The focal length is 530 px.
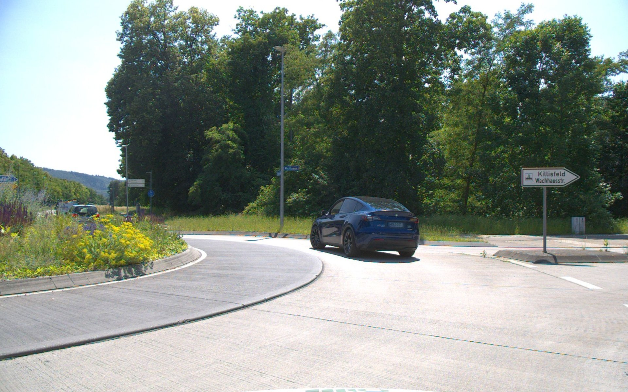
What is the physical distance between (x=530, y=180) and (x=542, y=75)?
747 inches

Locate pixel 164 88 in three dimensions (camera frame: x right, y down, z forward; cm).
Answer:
(-1542, -996, 5261)

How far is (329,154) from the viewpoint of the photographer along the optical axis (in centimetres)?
4516

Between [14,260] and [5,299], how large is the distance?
4.53ft

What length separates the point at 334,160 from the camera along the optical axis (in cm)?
3834

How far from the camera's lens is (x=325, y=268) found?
1149cm

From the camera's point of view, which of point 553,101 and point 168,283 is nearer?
point 168,283

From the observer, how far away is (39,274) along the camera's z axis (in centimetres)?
816

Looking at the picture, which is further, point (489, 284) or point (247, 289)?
point (489, 284)

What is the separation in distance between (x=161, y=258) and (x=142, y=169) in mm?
45883

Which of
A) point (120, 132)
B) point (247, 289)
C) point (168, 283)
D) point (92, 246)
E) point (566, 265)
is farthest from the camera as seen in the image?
point (120, 132)

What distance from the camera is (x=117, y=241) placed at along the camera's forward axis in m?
9.74

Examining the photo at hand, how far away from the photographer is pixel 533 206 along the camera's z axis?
32.1m

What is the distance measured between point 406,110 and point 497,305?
2654 cm

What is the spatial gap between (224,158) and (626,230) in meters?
31.7

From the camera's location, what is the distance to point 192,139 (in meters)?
56.2

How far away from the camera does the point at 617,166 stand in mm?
46495

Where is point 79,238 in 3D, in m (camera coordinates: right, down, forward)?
(-4.17, 0.76, 9.19)

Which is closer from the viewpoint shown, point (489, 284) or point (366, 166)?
point (489, 284)

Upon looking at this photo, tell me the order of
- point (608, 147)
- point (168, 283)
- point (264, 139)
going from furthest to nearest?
point (264, 139), point (608, 147), point (168, 283)

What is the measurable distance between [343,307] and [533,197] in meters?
28.3

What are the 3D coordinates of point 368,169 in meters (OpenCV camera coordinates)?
(3.33, -1.53, 35.41)

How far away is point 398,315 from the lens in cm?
693
